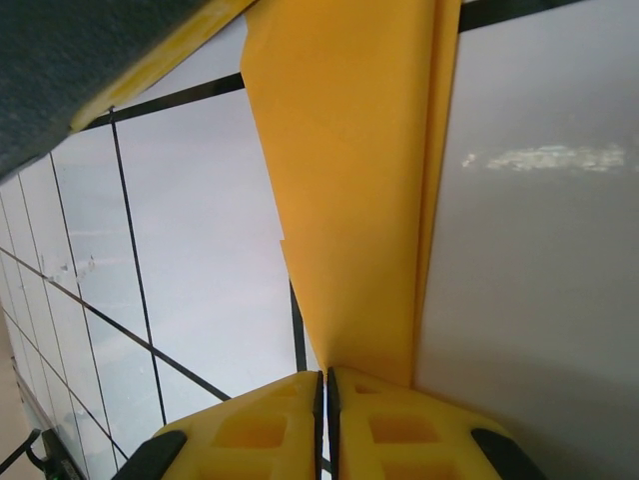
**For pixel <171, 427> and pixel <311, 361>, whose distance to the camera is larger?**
Pixel <311, 361>

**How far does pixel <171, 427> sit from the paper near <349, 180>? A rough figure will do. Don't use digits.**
Five centimetres

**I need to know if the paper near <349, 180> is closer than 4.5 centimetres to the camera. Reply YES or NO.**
NO

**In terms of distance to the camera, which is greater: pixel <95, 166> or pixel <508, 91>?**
Pixel <95, 166>

